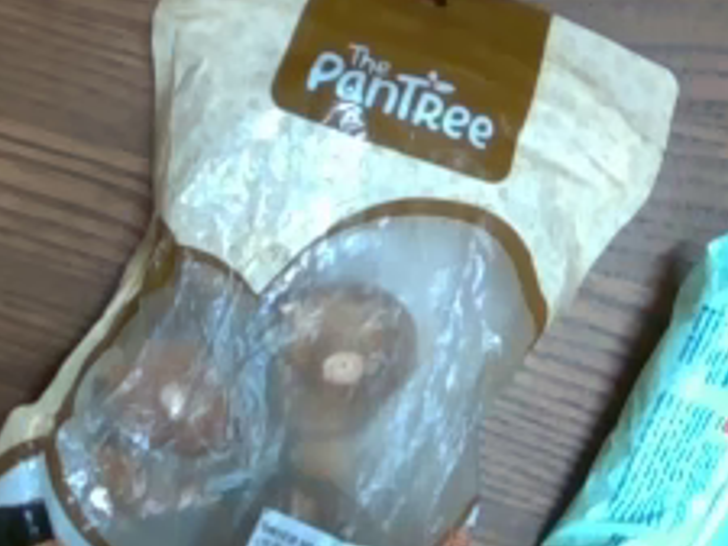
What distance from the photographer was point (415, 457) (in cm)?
28.5

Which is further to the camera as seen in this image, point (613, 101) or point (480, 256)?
point (613, 101)

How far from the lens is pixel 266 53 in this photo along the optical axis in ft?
0.961

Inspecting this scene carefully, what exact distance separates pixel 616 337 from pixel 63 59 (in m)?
0.187

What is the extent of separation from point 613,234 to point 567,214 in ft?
0.063

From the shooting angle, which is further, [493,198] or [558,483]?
[558,483]

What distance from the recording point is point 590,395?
1.065 ft

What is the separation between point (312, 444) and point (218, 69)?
107 mm

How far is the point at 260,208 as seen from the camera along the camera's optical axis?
28.5cm

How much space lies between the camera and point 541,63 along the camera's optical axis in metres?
0.311

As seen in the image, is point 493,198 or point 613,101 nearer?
point 493,198

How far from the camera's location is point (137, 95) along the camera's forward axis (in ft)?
1.030

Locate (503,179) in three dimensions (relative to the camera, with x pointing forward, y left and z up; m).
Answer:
(0.294, -0.037, 0.026)

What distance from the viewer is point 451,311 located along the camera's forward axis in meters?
0.290

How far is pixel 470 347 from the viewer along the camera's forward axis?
291 mm

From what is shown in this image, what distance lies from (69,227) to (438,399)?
0.394 ft

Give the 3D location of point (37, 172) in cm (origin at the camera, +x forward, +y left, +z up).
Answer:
(30.9, 9.9, 3.0)

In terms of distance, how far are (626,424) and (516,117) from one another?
0.300ft

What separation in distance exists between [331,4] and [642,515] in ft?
0.552

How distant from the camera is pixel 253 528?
0.279 metres

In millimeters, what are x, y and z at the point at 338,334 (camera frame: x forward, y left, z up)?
(285, 8, -17)
